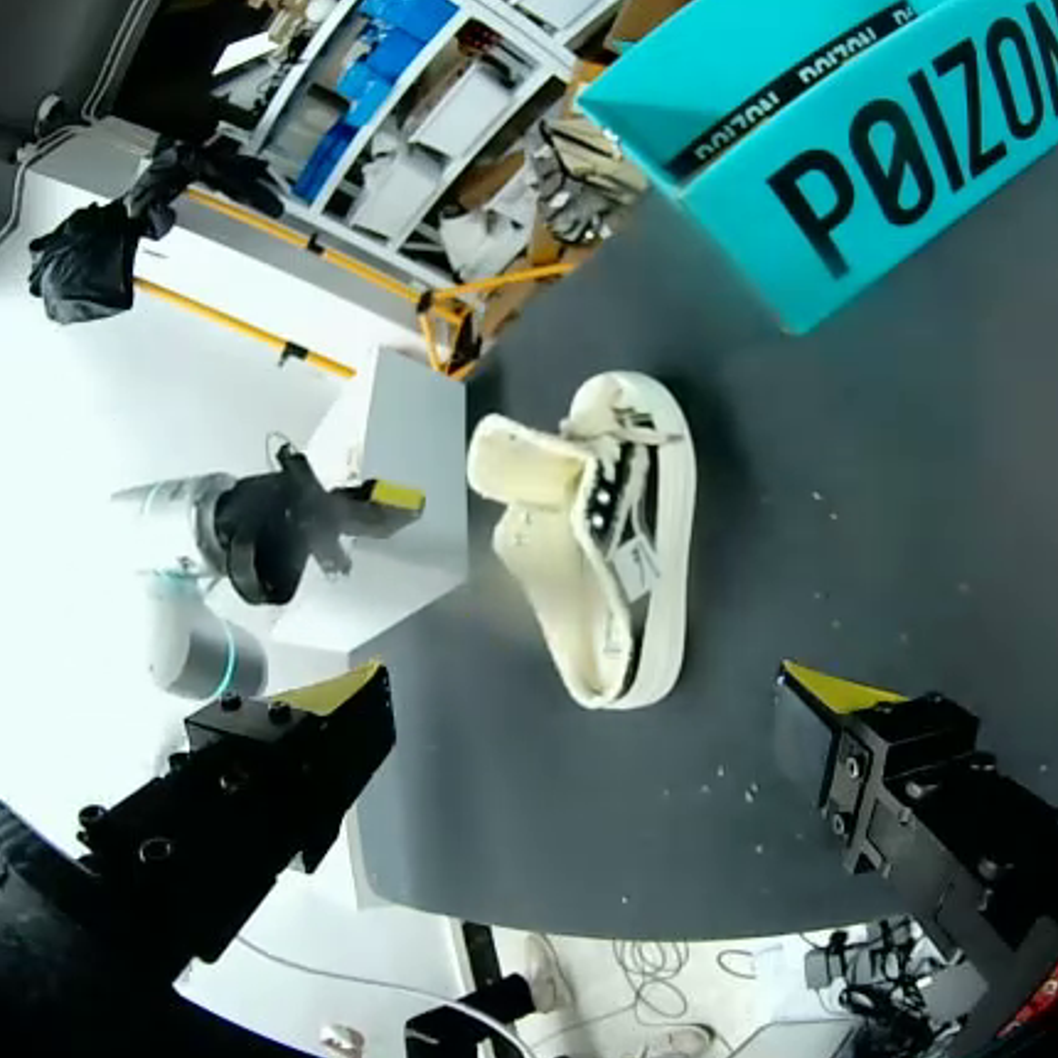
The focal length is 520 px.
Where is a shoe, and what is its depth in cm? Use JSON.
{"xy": [591, 537], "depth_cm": 32.1}
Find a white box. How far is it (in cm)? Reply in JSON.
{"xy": [476, 99], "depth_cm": 157.7}
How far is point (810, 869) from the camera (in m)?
0.23
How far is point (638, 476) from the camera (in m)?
0.36
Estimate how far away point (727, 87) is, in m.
0.39
